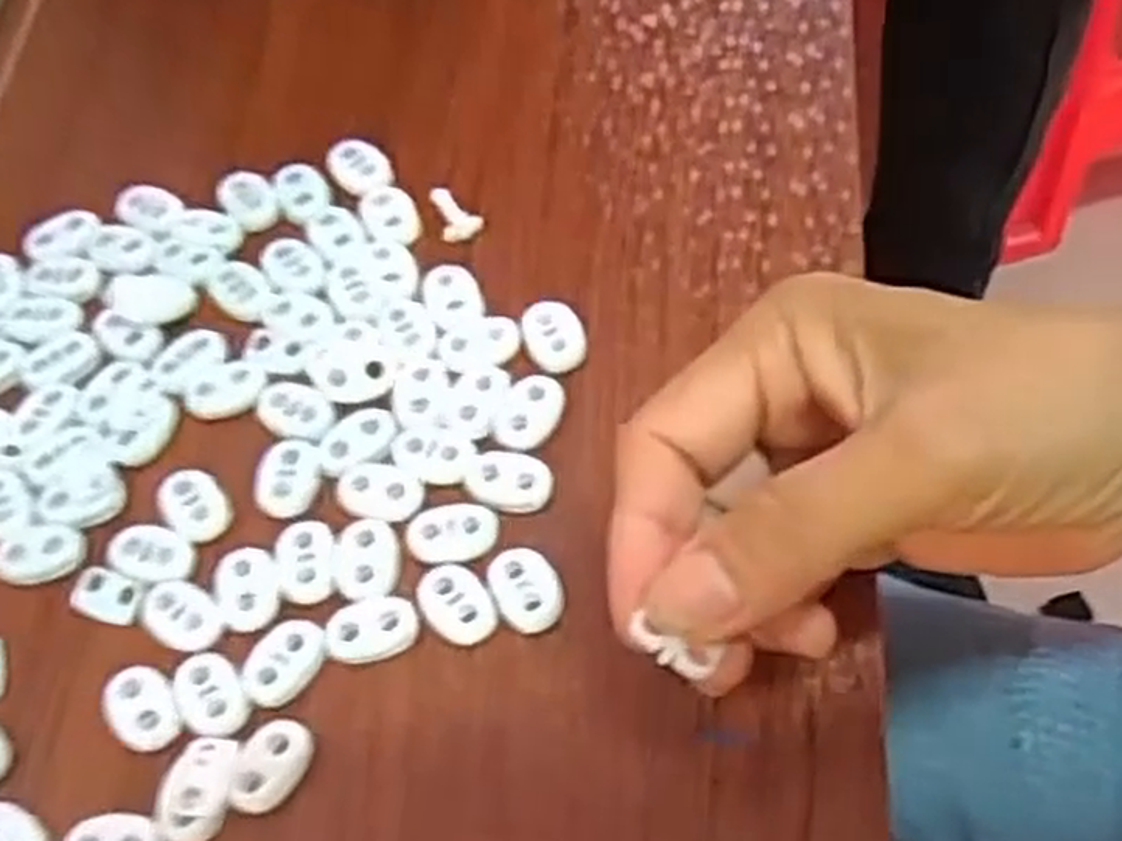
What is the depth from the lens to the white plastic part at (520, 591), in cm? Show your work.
Opposite edges: (526, 547), (526, 635)
Actual size across the line of sight ≈ 2.2 cm
Size in the image = 635 − 547 = 88 px
Focal length ≈ 1200 px
Depth = focal length × actual size ÷ size in the image = 1200 × 2.2 ÷ 88 = 30.0 cm
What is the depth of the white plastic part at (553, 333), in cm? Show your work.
Opposite edges: (553, 300), (553, 374)
Actual size across the line of sight ≈ 2.0 cm
Size in the image = 374 − 300 = 74 px
Depth = focal length × actual size ÷ size in the image = 1200 × 2.0 ÷ 74 = 32.4 cm
